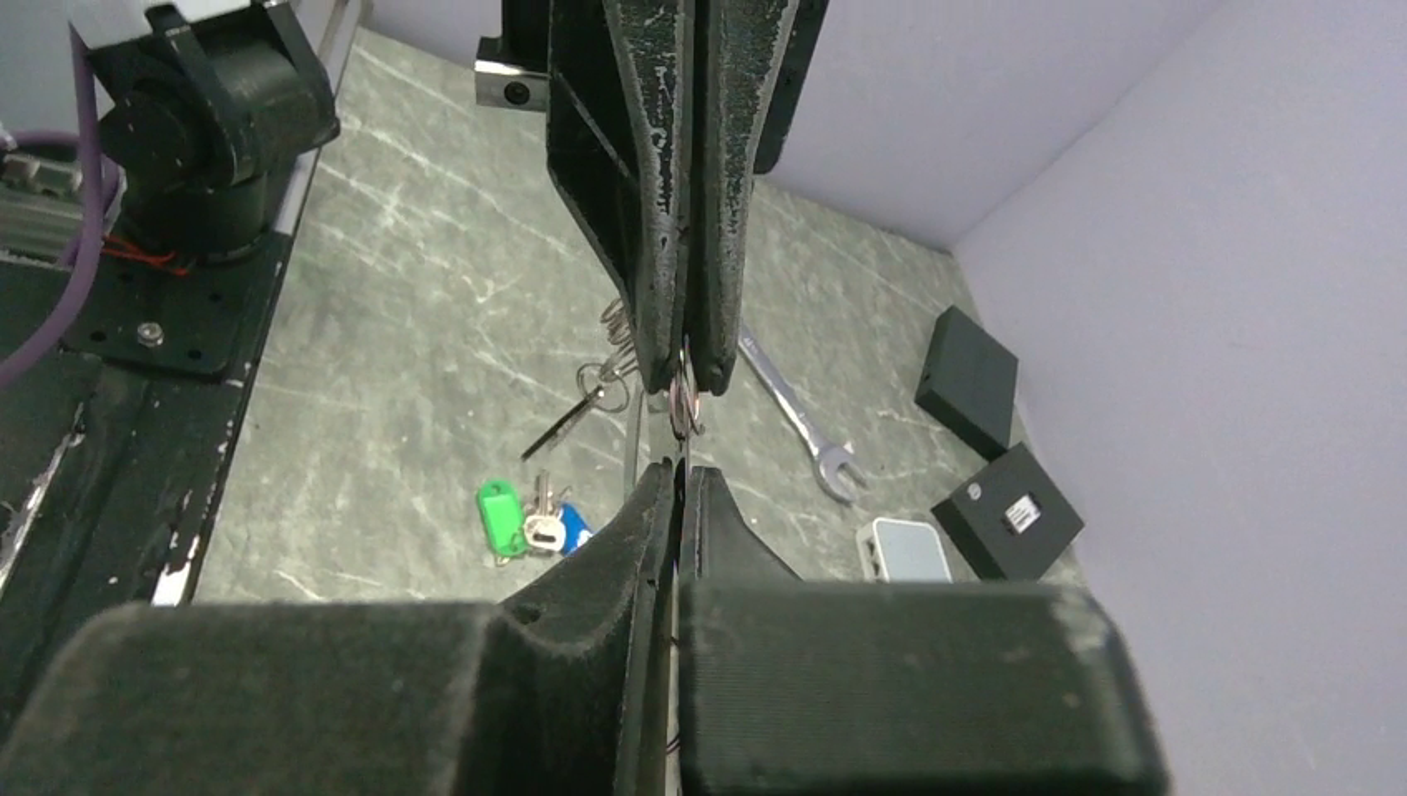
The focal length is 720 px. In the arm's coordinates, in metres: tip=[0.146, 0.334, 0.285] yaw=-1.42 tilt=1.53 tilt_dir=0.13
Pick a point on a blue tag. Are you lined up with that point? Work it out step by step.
Blue tag: pixel (569, 509)
Going straight down, the gripper lands at: (419, 744)
Offset right in the picture: about 0.056 m
Offset up in the picture: about 0.140 m
Picture right, in the arm's axes = (cos(yaw), sin(yaw)) = (cos(-1.42), sin(-1.42)) = (0.150, -0.989)
Picture up, in the arm's axes = (-sin(yaw), cos(yaw)) = (0.989, 0.150)
Move = offset right * picture right + offset up * picture up = 0.056 * (0.150, -0.989) + 0.140 * (0.989, 0.150) = (0.147, -0.034) m
Target = tip + move = (0.146, 0.334) + (0.147, -0.034) = (0.293, 0.300) m
Length of the move = sqrt(0.147^2 + (-0.034)^2) = 0.151 m
Lined up (within 0.02 m)? 0.151 >= 0.02, so no
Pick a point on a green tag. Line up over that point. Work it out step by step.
Green tag: pixel (500, 506)
Going straight down, the gripper lands at: (419, 744)
Offset right in the picture: about 0.014 m
Offset up in the picture: about 0.130 m
Picture right, in the arm's axes = (cos(yaw), sin(yaw)) = (cos(-1.42), sin(-1.42)) = (0.150, -0.989)
Picture up, in the arm's axes = (-sin(yaw), cos(yaw)) = (0.989, 0.150)
Move = offset right * picture right + offset up * picture up = 0.014 * (0.150, -0.989) + 0.130 * (0.989, 0.150) = (0.131, 0.006) m
Target = tip + move = (0.146, 0.334) + (0.131, 0.006) = (0.277, 0.340) m
Length of the move = sqrt(0.131^2 + 0.006^2) = 0.131 m
Lined up already (within 0.02 m)? 0.131 >= 0.02, so no
